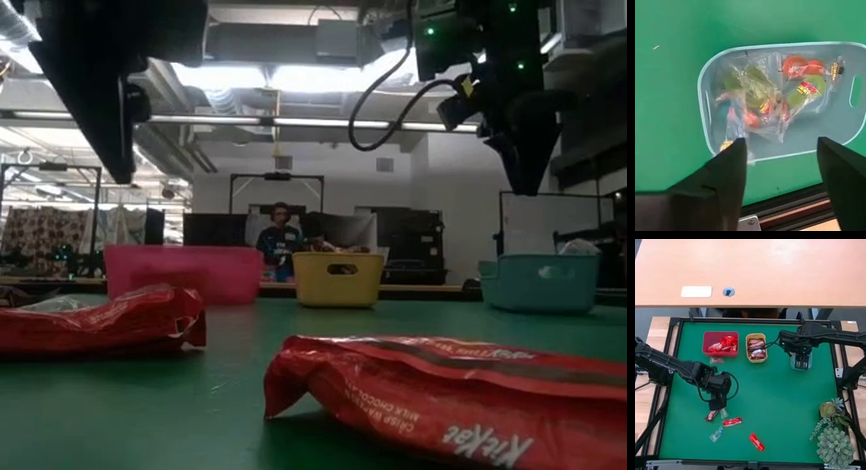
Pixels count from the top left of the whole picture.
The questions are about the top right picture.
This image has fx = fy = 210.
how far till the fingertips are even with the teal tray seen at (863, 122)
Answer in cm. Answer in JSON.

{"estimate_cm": 9.5}

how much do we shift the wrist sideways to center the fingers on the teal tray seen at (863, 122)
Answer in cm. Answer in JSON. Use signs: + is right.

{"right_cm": 9.1}

